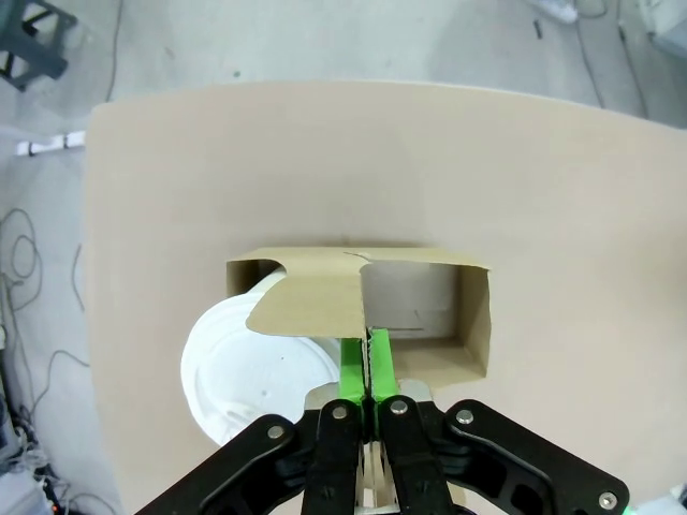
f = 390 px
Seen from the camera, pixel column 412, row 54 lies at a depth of 4 ft.
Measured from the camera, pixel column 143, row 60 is 4 ft away.
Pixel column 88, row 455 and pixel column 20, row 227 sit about 3 ft from each other.
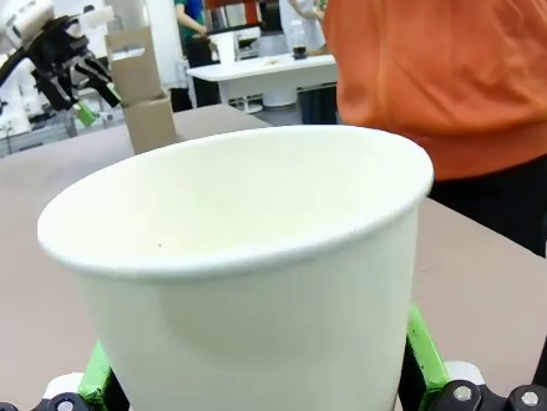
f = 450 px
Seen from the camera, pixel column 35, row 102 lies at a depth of 9 ft.
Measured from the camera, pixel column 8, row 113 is 7 ft away.
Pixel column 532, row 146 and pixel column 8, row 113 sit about 8 ft from each other.
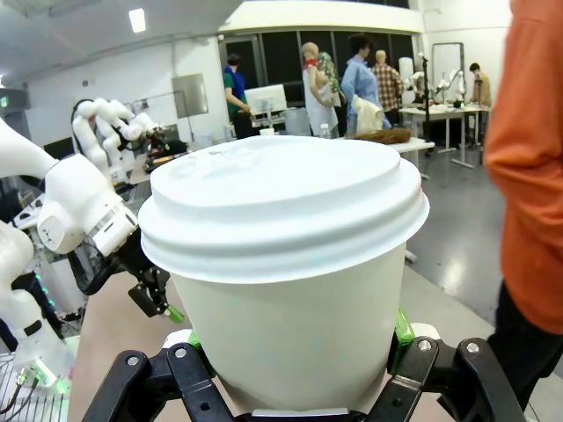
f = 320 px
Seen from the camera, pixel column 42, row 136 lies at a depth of 16 ft.
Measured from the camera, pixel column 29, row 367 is 2 ft away.
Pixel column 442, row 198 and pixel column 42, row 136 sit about 22 ft from each other.
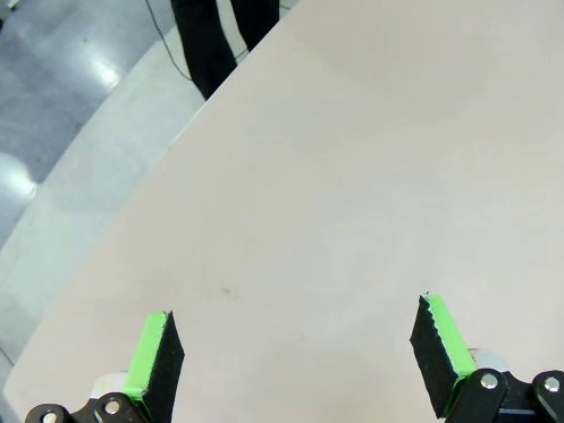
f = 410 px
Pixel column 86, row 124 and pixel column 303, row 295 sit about 6 ft from each other.
